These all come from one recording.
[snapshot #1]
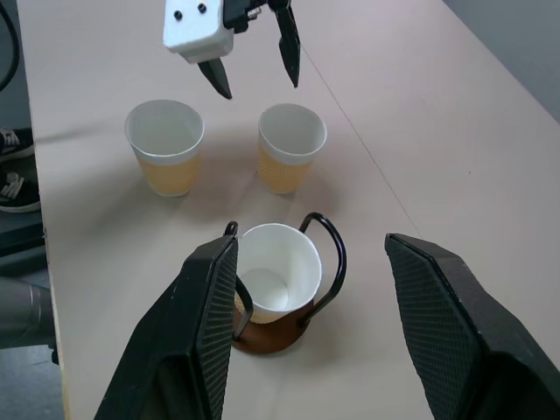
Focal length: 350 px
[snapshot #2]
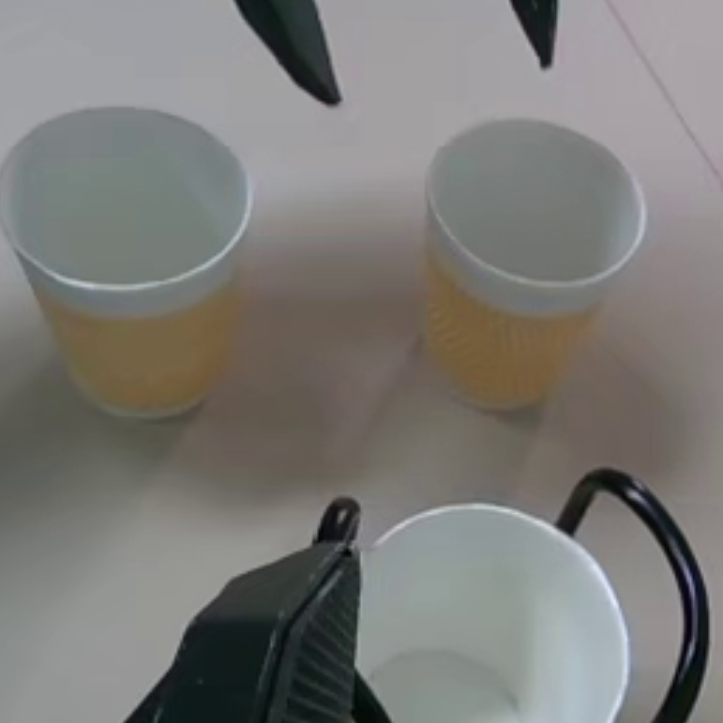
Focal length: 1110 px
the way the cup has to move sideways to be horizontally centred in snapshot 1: right.
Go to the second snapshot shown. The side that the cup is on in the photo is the left.
